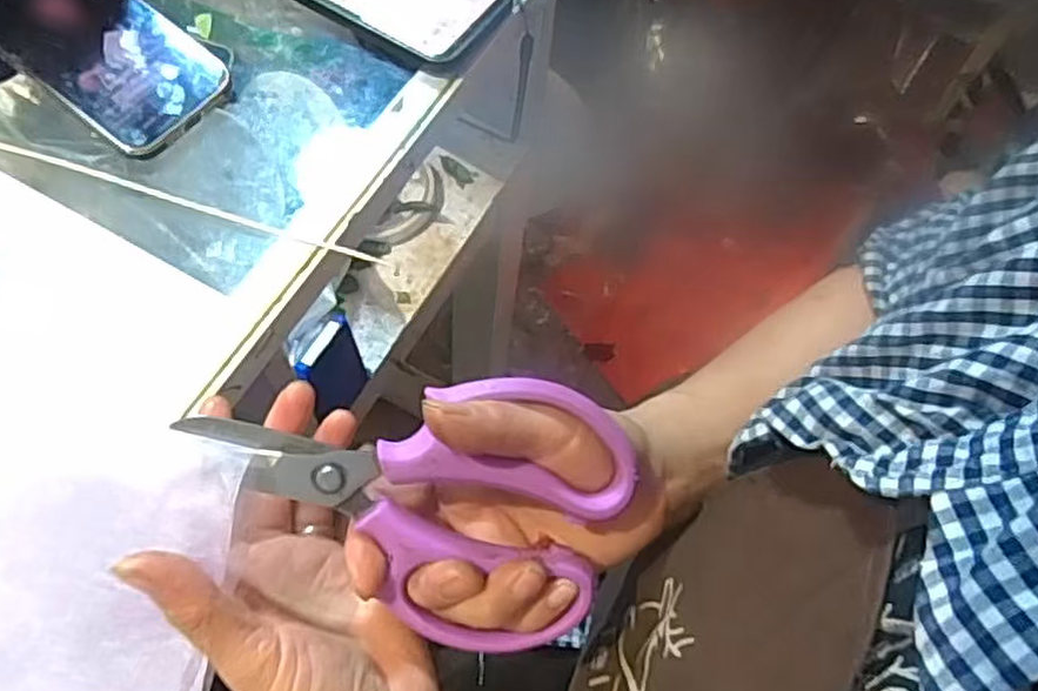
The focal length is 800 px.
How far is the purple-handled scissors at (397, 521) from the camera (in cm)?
28.3
